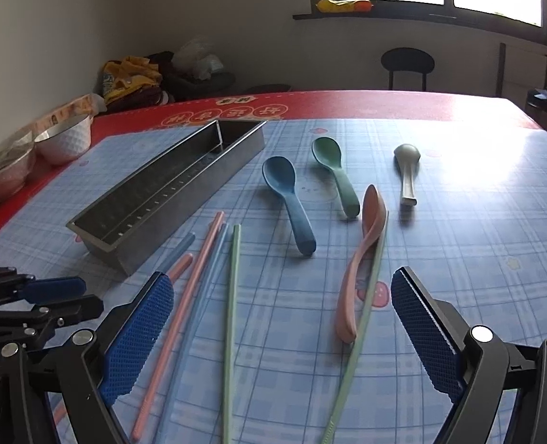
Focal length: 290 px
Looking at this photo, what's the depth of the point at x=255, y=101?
About 25.1in from the camera.

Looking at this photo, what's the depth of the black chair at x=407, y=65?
About 42.0in from the camera.

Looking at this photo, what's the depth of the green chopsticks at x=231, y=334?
About 7.5in from the camera.

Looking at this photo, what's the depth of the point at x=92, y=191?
About 15.5in from the camera.

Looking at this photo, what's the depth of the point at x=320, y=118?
About 19.8in from the camera.

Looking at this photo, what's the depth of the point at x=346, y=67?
About 47.5in from the camera.

